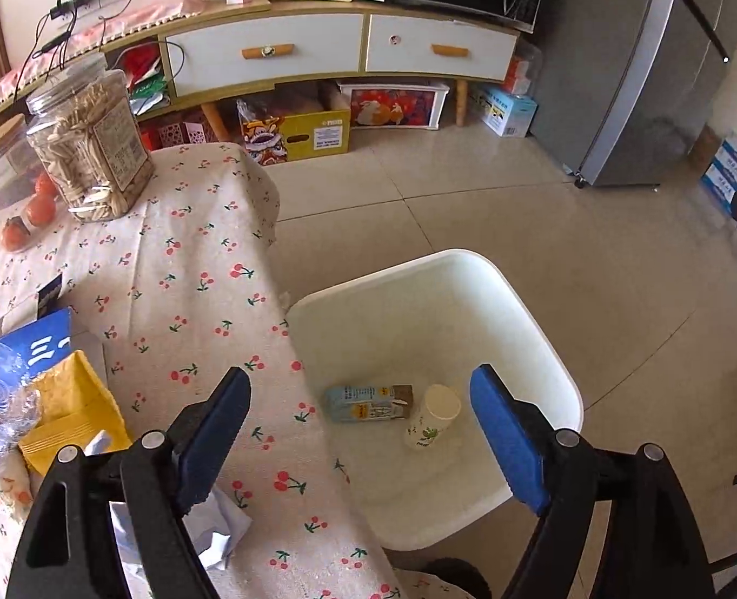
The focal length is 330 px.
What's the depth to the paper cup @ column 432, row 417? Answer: Approx. 36.4 cm.
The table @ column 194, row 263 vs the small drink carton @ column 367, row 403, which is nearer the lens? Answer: The table.
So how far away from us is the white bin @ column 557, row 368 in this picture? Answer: Approx. 26.7 cm.
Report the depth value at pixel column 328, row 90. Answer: Approx. 84.2 cm.
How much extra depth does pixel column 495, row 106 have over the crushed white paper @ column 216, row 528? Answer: Approx. 85.2 cm.
